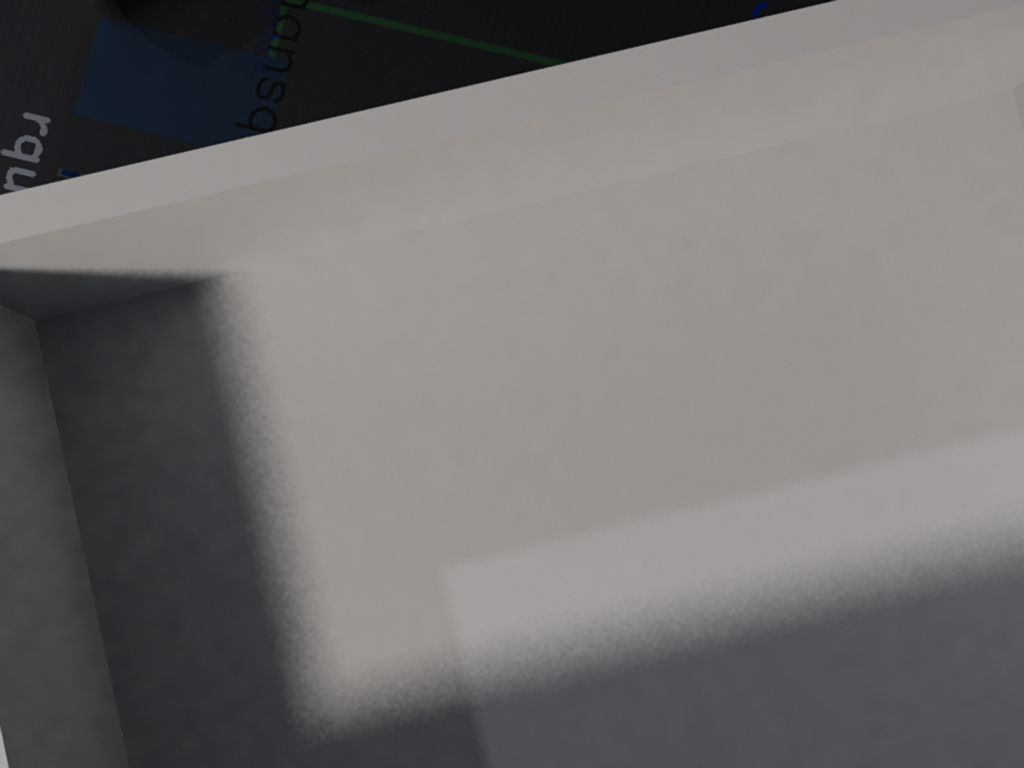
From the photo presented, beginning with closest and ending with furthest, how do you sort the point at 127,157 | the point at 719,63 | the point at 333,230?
the point at 719,63
the point at 333,230
the point at 127,157

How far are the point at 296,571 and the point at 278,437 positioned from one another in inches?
1.08

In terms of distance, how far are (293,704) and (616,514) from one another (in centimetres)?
7.6

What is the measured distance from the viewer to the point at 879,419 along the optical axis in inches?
12.15

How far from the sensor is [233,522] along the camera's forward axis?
1.006 ft

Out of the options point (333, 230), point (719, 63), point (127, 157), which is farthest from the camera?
point (127, 157)

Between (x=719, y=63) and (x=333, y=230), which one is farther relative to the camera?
(x=333, y=230)

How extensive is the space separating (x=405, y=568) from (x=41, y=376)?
8.3 cm

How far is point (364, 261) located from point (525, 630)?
82 mm

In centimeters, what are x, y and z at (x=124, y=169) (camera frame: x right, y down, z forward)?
(-6.3, -3.5, 24.5)

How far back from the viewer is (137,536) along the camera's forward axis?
306 millimetres

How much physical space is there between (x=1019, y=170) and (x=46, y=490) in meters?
0.207

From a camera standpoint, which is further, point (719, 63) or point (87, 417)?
point (87, 417)

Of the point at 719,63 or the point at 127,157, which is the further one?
the point at 127,157

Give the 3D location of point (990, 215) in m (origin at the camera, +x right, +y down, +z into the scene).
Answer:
(0.099, -0.035, 0.313)

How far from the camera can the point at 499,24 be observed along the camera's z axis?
1.047ft

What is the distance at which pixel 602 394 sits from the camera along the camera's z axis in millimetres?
309

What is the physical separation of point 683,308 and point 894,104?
0.191 feet

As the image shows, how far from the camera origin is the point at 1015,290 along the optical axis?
12.25 inches

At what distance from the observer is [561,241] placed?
0.312 meters

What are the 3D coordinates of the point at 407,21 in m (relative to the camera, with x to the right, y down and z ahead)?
(-0.022, -0.077, 0.319)

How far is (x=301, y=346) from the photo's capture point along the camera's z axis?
310 mm

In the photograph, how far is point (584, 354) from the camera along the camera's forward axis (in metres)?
0.310
